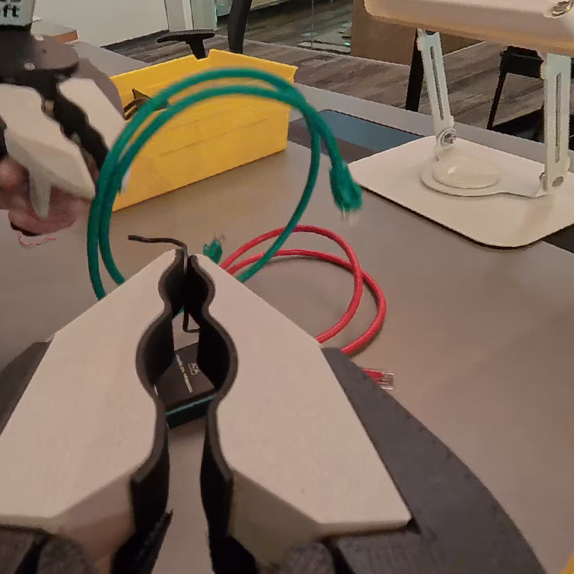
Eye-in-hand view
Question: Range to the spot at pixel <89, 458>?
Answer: About 6.6 cm

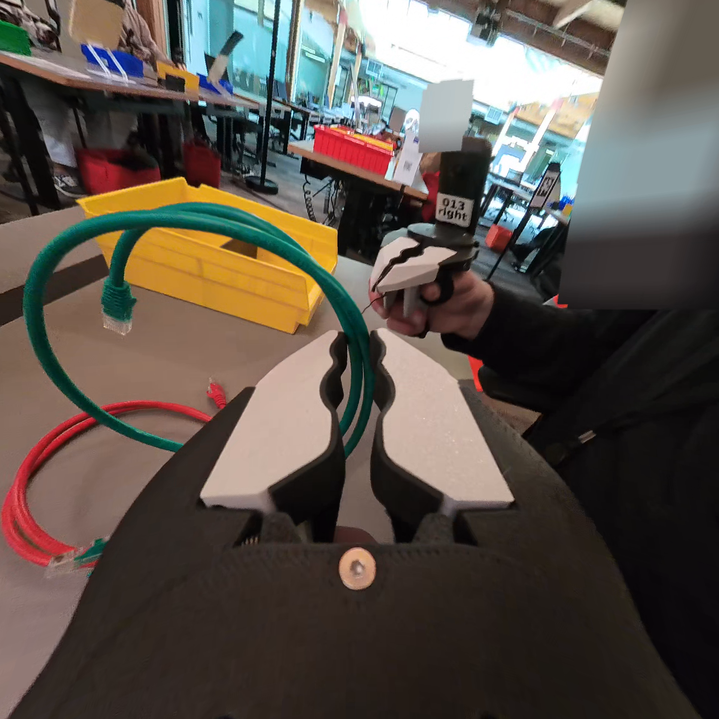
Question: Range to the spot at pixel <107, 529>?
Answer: About 21.6 cm

